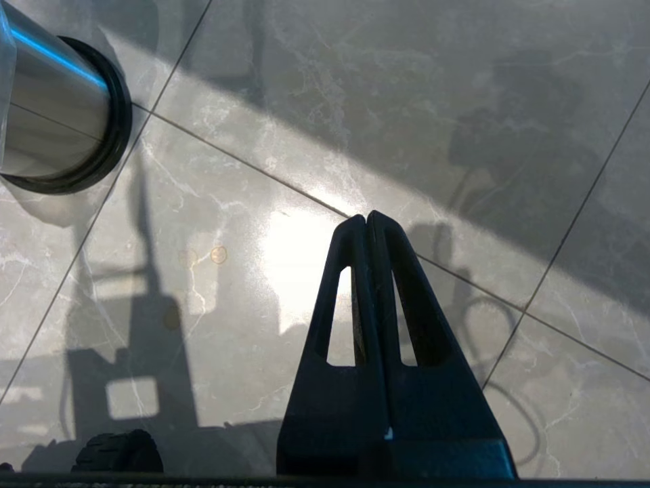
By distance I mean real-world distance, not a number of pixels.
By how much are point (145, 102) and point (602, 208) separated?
646 mm

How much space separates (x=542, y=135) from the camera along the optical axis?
57.5 centimetres

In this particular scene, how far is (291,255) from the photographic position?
60.1cm

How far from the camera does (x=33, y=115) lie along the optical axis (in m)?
0.471

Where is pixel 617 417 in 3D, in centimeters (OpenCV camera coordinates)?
(39.1, 23.1, 56.4)

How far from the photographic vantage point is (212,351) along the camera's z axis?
1.992 feet

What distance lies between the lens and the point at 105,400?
61.7 cm

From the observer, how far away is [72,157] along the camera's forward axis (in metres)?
0.570

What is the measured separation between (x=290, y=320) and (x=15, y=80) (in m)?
0.409

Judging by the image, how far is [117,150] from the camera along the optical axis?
0.613m

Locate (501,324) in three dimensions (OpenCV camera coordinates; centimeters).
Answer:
(23.6, 10.8, 57.3)

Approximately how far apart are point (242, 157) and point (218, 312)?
0.720 ft

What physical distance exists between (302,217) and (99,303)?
12.42 inches

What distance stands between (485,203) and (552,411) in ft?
0.957

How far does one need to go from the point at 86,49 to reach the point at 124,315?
376 millimetres

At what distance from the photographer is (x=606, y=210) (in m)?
0.567

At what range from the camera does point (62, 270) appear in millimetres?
624

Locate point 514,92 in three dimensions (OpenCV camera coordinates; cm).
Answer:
(25.6, -20.4, 57.9)
